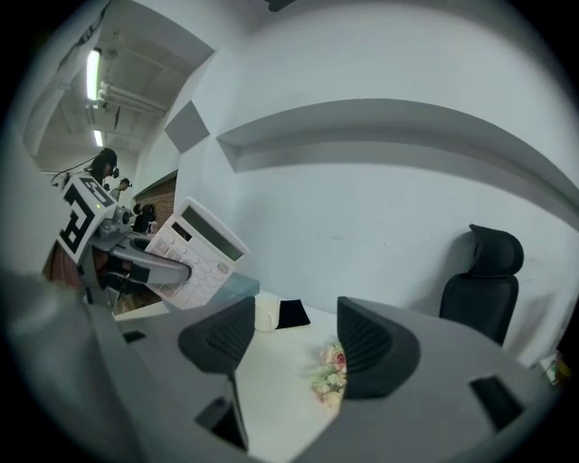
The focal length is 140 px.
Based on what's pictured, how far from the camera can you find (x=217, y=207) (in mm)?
644

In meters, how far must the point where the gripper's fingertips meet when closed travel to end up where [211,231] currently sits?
0.122

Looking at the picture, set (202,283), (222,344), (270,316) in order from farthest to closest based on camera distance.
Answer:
(270,316), (202,283), (222,344)

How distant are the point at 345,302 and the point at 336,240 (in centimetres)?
43.7

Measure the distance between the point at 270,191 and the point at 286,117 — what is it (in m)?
0.317

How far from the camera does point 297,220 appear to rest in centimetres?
56.3

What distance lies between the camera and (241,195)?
690 millimetres

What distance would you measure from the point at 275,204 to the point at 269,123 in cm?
34.8

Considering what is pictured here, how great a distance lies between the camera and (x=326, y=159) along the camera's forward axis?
501 millimetres

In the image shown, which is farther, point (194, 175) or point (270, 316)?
point (194, 175)

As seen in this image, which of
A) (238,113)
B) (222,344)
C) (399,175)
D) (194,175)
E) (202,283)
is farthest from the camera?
(194,175)

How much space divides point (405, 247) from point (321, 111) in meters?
0.556

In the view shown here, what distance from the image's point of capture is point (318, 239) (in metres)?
0.529

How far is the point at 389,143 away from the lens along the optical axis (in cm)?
39.7

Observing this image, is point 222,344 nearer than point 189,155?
Yes

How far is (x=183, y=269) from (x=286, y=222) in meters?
0.463

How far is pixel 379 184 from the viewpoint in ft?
1.407

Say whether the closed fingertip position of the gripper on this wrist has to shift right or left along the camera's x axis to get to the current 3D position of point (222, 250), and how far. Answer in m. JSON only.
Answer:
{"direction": "left", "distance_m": 0.089}

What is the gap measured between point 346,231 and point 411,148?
1.332 feet

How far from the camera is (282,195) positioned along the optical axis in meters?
0.586

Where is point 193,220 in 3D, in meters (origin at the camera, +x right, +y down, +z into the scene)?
(-0.125, -0.011, 0.146)

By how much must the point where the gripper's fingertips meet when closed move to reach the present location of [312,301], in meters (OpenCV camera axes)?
(0.086, 0.256, 0.432)

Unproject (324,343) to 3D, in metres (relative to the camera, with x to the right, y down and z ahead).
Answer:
(0.088, 0.332, 0.323)

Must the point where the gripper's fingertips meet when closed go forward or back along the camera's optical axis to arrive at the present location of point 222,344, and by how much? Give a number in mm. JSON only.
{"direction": "back", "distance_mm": 51}

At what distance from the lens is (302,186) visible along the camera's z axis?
54.8 centimetres

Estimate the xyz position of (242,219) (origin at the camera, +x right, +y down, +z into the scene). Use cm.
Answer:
(-27.4, -5.3, 68.9)

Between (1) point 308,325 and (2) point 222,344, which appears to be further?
(1) point 308,325
